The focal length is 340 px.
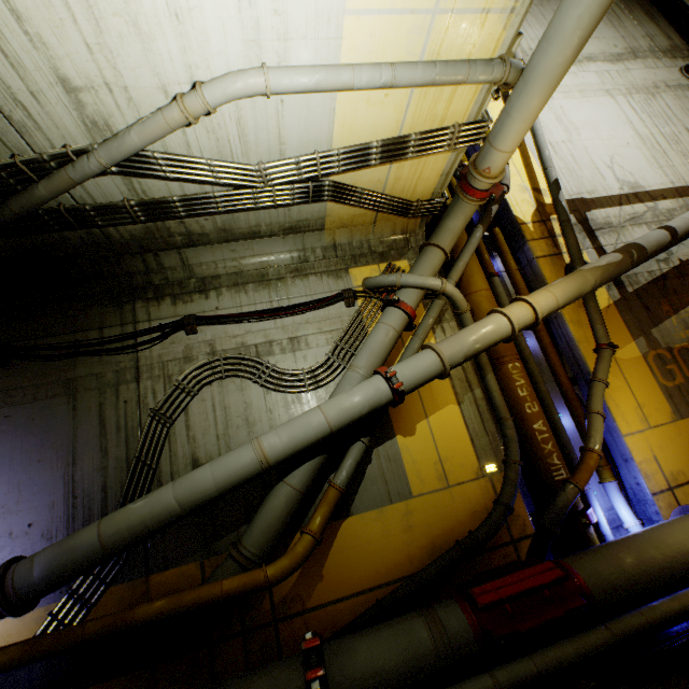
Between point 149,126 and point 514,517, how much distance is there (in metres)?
7.72

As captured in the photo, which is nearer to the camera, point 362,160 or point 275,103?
point 275,103

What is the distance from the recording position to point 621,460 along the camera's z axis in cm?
665

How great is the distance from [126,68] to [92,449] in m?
5.21

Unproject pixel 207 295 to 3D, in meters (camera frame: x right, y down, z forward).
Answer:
(-2.63, -0.94, 6.59)

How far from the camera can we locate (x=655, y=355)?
727cm

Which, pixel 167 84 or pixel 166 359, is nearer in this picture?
pixel 167 84

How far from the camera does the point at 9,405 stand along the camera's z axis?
218 inches

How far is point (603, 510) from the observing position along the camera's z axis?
6477 mm

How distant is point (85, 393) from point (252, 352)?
2.77 meters

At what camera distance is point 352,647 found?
13.4 feet

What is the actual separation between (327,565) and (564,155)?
11.1 metres

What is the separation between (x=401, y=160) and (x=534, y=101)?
6.44ft

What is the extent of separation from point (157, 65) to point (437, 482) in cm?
680

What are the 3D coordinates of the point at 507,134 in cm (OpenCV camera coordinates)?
(240, -310, 507)

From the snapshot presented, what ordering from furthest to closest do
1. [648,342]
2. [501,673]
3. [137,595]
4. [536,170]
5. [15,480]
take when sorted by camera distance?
[536,170]
[648,342]
[15,480]
[137,595]
[501,673]

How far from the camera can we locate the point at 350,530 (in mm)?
5480

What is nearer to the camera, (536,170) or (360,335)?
(360,335)

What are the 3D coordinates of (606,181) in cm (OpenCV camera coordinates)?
(682, -424, 896)

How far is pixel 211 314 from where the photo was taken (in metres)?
6.46

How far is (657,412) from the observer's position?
6.81 m

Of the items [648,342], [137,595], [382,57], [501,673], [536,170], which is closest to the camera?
[501,673]

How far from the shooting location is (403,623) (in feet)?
14.0
